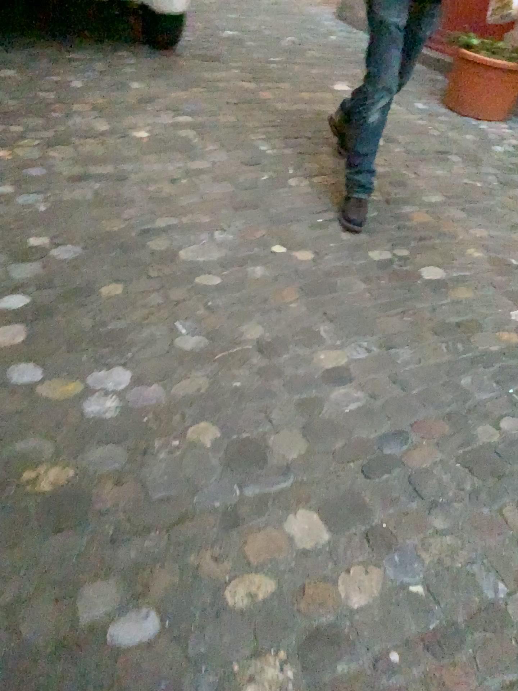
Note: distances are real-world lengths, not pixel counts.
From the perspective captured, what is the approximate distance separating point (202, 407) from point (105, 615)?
56cm

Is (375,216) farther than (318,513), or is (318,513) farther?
(375,216)

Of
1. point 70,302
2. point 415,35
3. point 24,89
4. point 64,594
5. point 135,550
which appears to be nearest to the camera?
point 64,594

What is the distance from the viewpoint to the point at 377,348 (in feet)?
5.82

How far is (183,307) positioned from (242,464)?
1.99 ft

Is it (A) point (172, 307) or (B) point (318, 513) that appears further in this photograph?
(A) point (172, 307)

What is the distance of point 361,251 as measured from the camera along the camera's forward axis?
7.27ft

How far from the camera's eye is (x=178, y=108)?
3135 mm

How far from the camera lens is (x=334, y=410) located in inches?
60.9

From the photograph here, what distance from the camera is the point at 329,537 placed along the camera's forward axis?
1.25 metres

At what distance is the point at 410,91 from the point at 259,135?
1485 mm

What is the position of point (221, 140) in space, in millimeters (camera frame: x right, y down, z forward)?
(-184, -989, 2863)

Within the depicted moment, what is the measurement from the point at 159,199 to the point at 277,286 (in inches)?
27.3

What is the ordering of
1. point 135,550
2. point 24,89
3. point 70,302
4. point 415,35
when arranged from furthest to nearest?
point 24,89 → point 415,35 → point 70,302 → point 135,550

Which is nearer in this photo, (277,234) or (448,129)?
(277,234)

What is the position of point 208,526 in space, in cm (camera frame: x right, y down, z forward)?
(-11, 40, 123)

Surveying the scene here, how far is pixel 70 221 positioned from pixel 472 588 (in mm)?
1719

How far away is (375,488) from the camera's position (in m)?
1.36

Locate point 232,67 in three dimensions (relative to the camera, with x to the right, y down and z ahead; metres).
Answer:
(-0.18, -1.83, 3.87)

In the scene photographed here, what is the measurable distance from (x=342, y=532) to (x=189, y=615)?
0.38m

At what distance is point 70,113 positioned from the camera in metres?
2.87

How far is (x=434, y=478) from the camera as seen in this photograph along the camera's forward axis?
4.64ft

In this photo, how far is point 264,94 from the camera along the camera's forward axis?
3.52 metres
